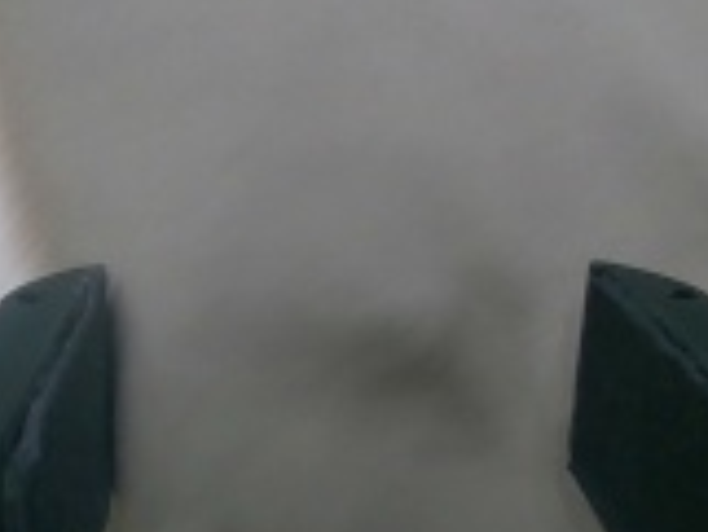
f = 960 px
- What's the straight distance from the spot at (138, 248) over to the spot at (323, 477) (centimetres)? Leave out the unit.
= 3.6
- the depth at the spot at (371, 472) (centimetres)? Leave out the unit.
= 11.0
- Depth to the spot at (138, 248), please. Report lengths in centimetres. Leave out the unit.
= 11.6
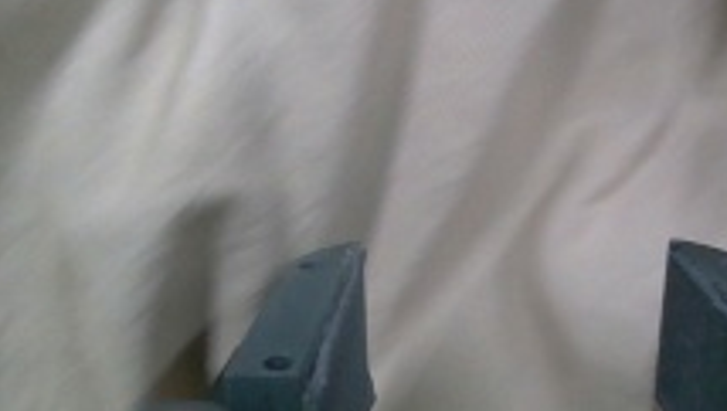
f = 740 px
- What's the straight distance from the spot at (674, 157) over to the spot at (137, 1) (centimetres)? Leave out the unit.
= 14.1
- the depth at the spot at (266, 229) (centimetres)? Leave out the unit.
= 15.9
- Depth to the spot at (422, 191), please. Report lengths in centimetres. Leave out the unit.
= 16.7
